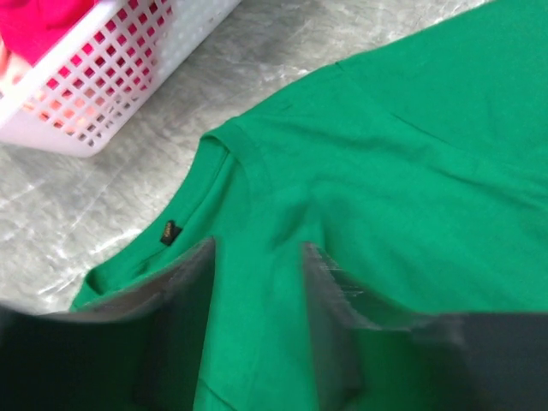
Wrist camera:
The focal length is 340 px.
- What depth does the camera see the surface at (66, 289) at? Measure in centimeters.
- 26.8 cm.
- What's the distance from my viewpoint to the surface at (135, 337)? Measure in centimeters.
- 6.4 cm.
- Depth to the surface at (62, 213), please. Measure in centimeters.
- 29.1 cm.
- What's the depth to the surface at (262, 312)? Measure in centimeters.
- 23.0 cm.
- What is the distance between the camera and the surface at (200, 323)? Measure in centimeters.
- 11.9 cm.
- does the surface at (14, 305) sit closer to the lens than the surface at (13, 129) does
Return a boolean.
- False
